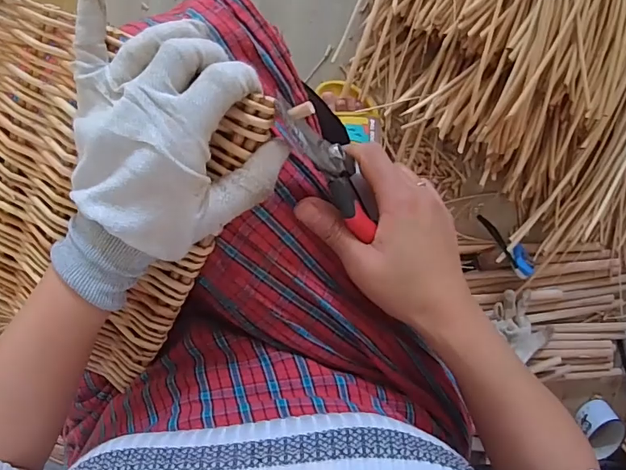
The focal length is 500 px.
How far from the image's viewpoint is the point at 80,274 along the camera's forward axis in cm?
27.2

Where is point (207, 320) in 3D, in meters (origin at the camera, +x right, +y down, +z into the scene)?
(-0.084, 0.069, 0.390)

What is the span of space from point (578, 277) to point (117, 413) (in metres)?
0.762

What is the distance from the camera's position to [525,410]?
332 millimetres

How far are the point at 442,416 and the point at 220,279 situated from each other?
0.222m

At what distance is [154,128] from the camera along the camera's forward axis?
9.66 inches

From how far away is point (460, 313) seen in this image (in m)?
0.331

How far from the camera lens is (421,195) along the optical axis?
1.120 ft

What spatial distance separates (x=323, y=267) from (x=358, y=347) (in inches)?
2.60

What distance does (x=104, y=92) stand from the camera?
0.254 meters

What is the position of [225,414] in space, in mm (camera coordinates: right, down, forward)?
(-59, 128, 334)

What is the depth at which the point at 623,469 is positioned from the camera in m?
0.827

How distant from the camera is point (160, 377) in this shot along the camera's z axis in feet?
1.249

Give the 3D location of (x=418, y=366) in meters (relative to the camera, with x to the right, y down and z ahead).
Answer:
(0.088, 0.105, 0.390)

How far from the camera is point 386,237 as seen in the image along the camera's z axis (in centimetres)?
33.1
